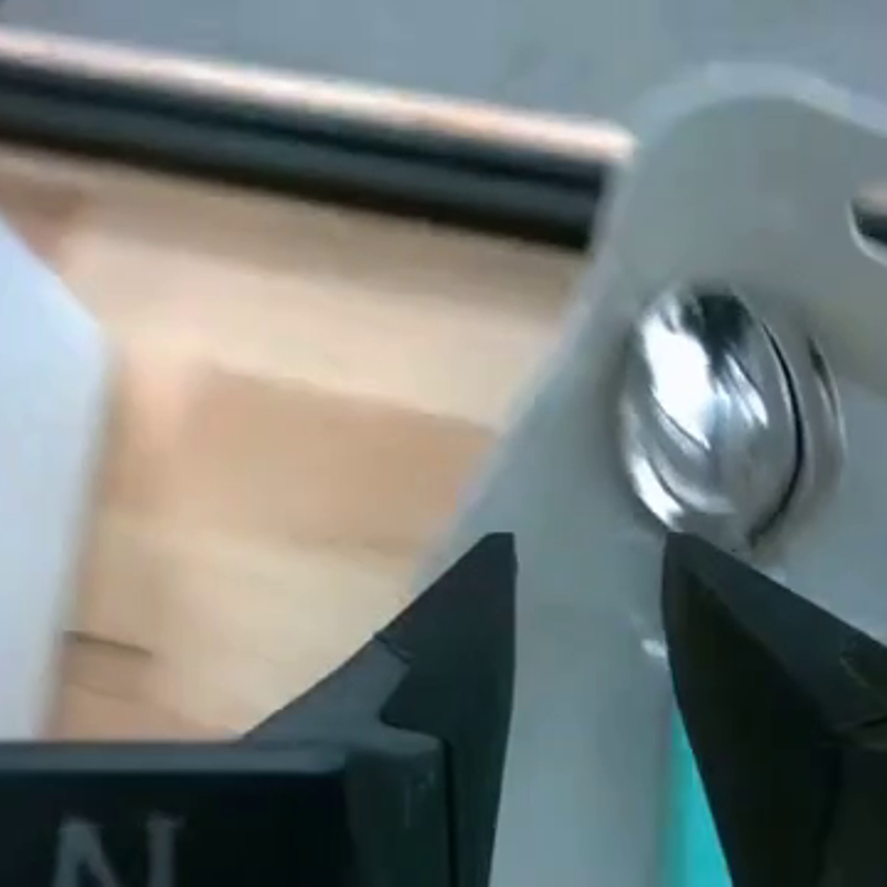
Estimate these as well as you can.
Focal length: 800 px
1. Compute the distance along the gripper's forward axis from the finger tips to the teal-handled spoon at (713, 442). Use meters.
0.07 meters
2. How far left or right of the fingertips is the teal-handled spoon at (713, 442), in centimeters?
3 centimeters right
